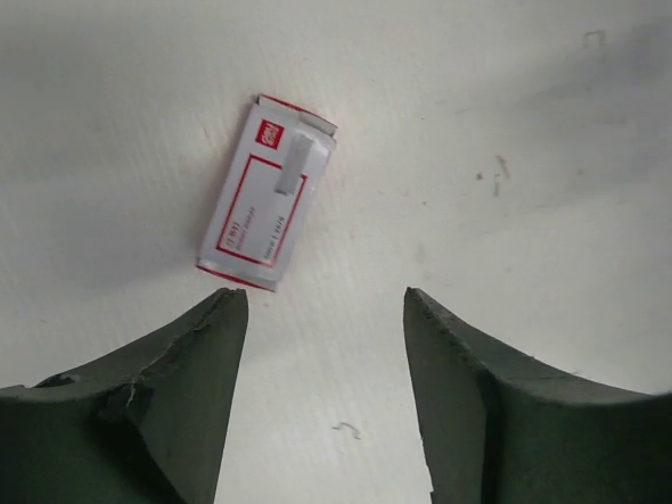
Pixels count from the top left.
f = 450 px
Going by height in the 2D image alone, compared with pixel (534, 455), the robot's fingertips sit higher.
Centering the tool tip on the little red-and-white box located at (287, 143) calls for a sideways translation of 1.5 cm left.
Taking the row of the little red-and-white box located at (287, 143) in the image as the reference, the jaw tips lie below it.
